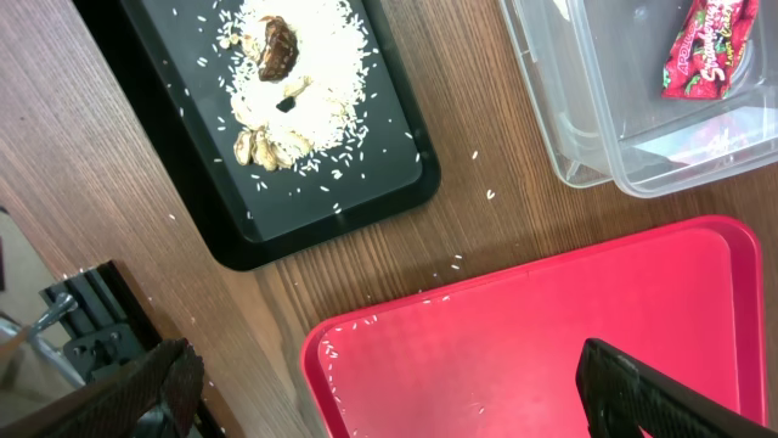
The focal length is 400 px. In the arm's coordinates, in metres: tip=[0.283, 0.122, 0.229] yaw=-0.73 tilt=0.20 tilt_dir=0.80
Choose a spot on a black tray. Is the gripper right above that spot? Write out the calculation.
Black tray: at (152, 43)
Going straight down, the gripper lands at: (386, 188)
Offset right in the image ≈ -0.181 m
Offset up in the image ≈ 0.111 m
Image right, in the arm's axes = (cos(yaw), sin(yaw)) = (cos(-0.73), sin(-0.73)) = (0.745, -0.667)
Image up, in the arm's axes = (-sin(yaw), cos(yaw)) = (0.667, 0.745)
Move = offset right × image right + offset up × image up = -0.181 × (0.745, -0.667) + 0.111 × (0.667, 0.745) = (-0.061, 0.203) m
New position = tip + move = (0.283, 0.122) + (-0.061, 0.203) = (0.222, 0.325) m
Length of the move = √((-0.061)² + 0.203²) = 0.212 m
Lined up (within 0.02 m)? 0.212 ≥ 0.02, so no
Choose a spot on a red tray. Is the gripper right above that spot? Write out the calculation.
Red tray: at (446, 363)
Going straight down, the gripper lands at: (386, 188)
Offset right in the image ≈ 0.059 m
Offset up in the image ≈ -0.168 m
Image right, in the arm's axes = (cos(yaw), sin(yaw)) = (cos(-0.73), sin(-0.73)) = (0.745, -0.667)
Image up, in the arm's axes = (-sin(yaw), cos(yaw)) = (0.667, 0.745)
Move = offset right × image right + offset up × image up = 0.059 × (0.745, -0.667) + (-0.168) × (0.667, 0.745) = (-0.068, -0.165) m
New position = tip + move = (0.283, 0.122) + (-0.068, -0.165) = (0.215, -0.043) m
Length of the move = √((-0.068)² + (-0.165)²) = 0.178 m
Lined up (within 0.02 m)? 0.178 ≥ 0.02, so no
